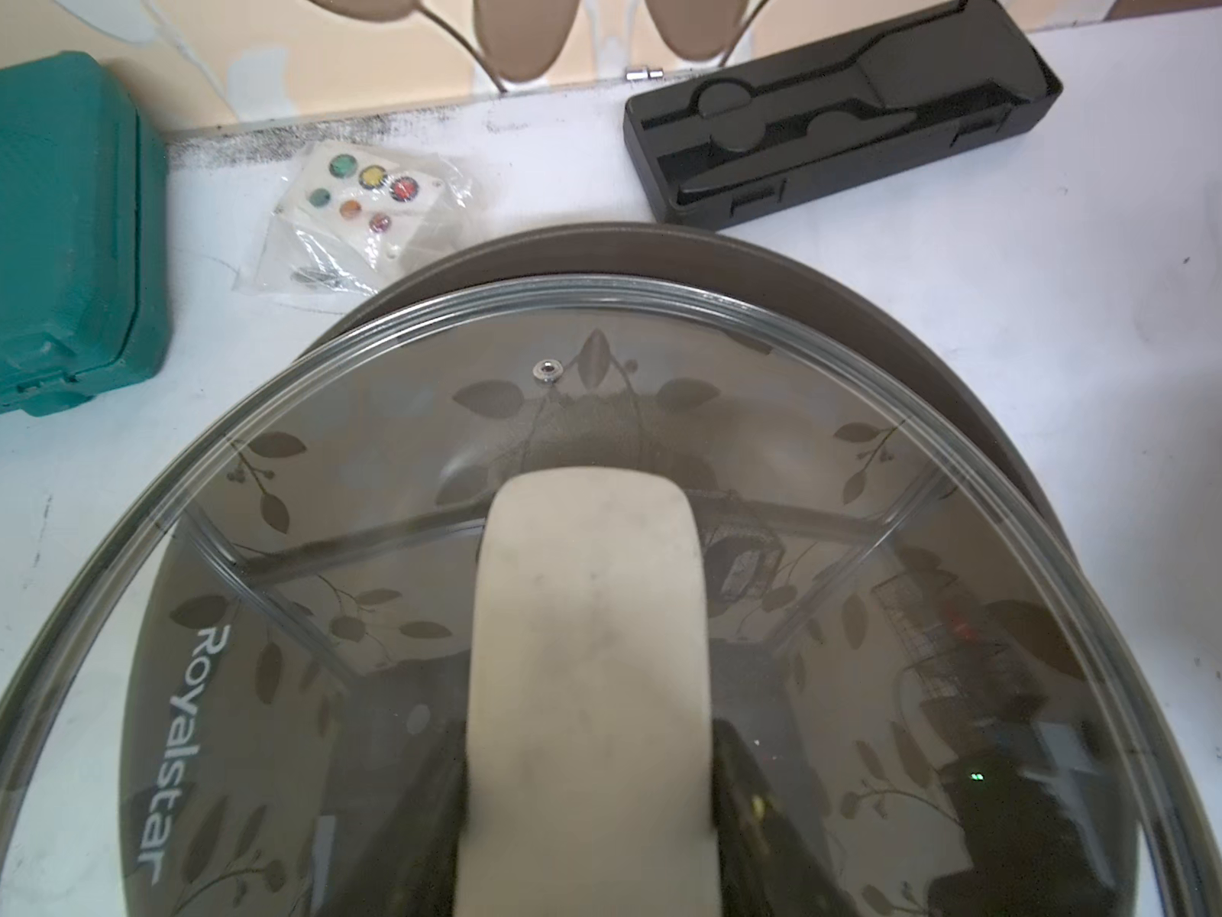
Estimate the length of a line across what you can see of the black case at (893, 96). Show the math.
Real size ≈ 25.5 cm
Edges: (638, 174), (1036, 53)
Size in pixels = √((1036 - 638)² + (174 - 53)²) = 416 px
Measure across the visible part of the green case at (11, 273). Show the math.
Real size ≈ 19.3 cm
Edges: (7, 68), (14, 408)
Size in pixels = √((14 - 7)² + (408 - 68)²) = 340 px
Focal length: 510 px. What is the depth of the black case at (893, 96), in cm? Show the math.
Distance = focal length × real size / size in pixels = 510 × 25.5 / 416 = 31.3 cm
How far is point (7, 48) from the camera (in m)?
0.322
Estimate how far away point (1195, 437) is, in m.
0.268
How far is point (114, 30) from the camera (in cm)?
31.9
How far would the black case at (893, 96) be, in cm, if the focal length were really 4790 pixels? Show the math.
Distance = focal length × real size / size in pixels = 4790 × 25.5 / 416 = 293.6 cm
